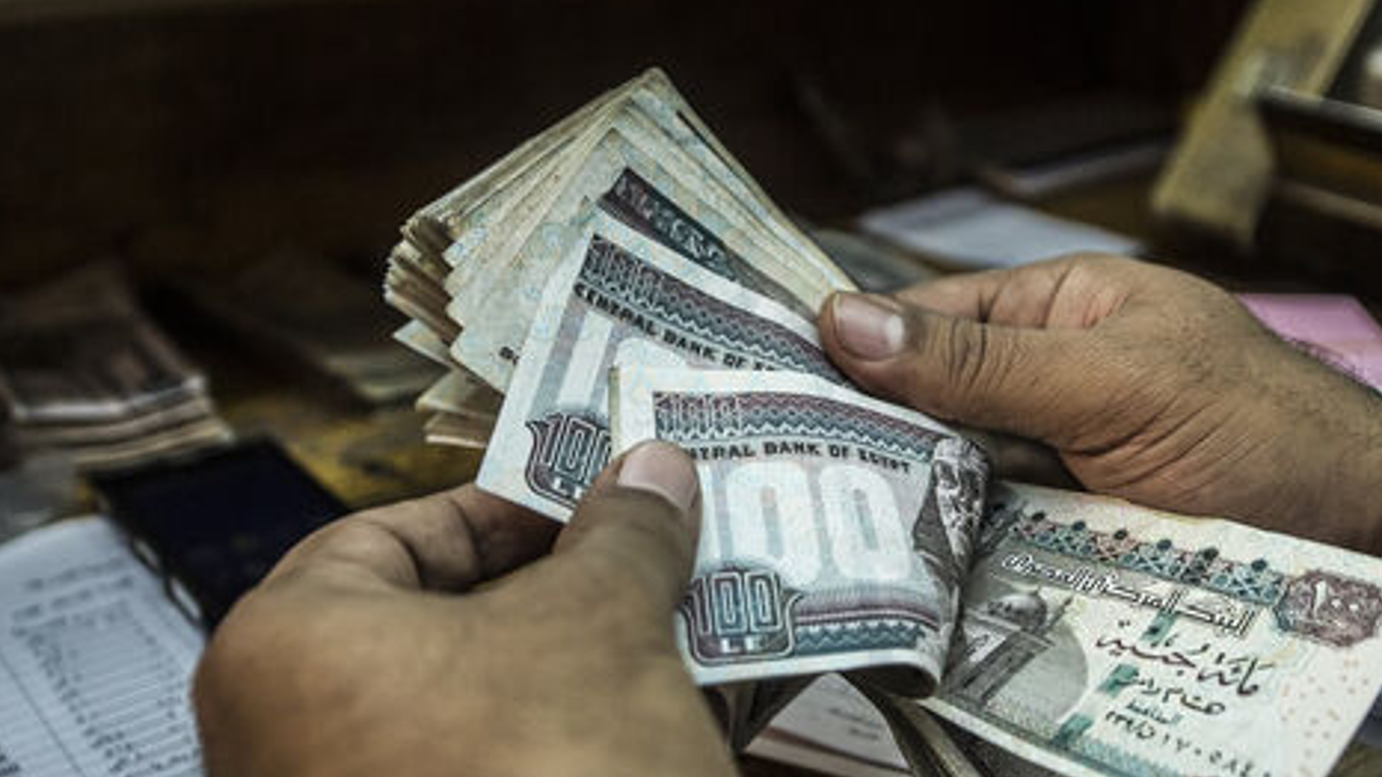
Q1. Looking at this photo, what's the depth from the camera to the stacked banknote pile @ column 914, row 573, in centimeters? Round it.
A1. Approx. 39 centimeters

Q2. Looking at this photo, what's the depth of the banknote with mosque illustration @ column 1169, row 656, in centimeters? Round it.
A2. Approx. 39 centimeters

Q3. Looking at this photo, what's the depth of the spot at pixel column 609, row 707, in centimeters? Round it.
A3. Approx. 29 centimeters

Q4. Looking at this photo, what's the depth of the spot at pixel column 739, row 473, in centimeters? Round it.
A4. Approx. 38 centimeters

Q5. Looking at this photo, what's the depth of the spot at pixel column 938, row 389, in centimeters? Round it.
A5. Approx. 43 centimeters

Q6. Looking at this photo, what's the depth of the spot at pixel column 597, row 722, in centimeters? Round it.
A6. Approx. 29 centimeters

